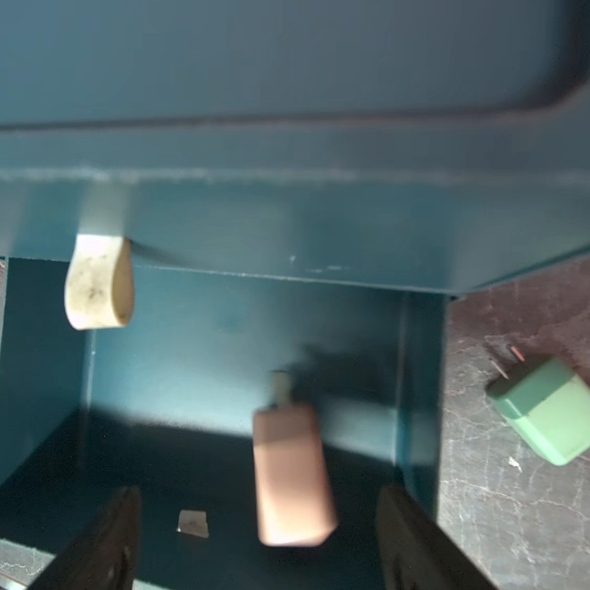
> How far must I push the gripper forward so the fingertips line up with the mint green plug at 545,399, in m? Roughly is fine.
Roughly 0.10 m
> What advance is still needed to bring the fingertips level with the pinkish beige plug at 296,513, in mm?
Roughly 27 mm
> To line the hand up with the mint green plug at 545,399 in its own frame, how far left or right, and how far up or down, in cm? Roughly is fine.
Right: 16 cm; down: 4 cm
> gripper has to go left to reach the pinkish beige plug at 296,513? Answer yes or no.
No
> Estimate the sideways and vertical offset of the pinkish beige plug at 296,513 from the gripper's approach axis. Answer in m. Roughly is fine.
Right: 0.02 m; down: 0.04 m
